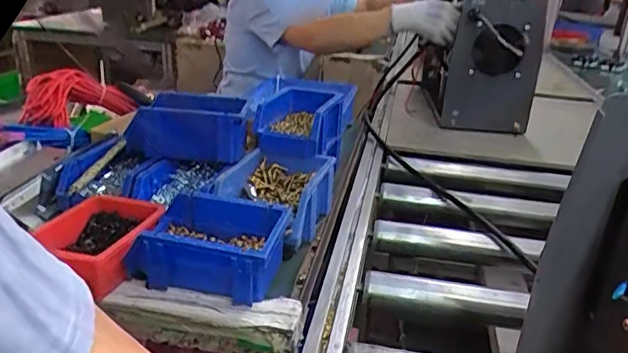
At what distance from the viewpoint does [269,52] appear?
141.1cm

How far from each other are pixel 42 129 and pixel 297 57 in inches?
27.55

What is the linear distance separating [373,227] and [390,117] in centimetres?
59.5

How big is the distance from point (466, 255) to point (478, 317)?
5.47 inches

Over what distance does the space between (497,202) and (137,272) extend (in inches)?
24.04

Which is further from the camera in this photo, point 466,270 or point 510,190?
point 510,190

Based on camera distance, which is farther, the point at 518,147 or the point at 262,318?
the point at 518,147

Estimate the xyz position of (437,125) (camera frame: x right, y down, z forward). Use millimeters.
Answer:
(296, -123, 1294)

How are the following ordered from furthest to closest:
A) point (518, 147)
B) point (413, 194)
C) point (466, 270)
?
point (518, 147), point (413, 194), point (466, 270)

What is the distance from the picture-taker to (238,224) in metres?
0.633

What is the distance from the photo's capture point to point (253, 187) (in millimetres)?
741

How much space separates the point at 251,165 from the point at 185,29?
1.502m

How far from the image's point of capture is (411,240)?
0.828 m

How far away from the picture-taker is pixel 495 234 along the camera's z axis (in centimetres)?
83.0

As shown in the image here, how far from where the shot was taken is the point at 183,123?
0.756 metres

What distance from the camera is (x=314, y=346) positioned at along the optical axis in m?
0.564

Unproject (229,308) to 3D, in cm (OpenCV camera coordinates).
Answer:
(-8.7, 13.6, 56.4)

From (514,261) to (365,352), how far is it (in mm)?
338

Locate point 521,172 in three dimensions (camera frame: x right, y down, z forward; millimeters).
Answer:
(404, -9, 1045)

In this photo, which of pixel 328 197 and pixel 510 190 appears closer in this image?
pixel 328 197

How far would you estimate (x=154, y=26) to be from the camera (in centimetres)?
221.4

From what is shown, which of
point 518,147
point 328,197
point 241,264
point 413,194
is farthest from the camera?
point 518,147

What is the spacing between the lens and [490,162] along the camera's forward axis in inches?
41.70
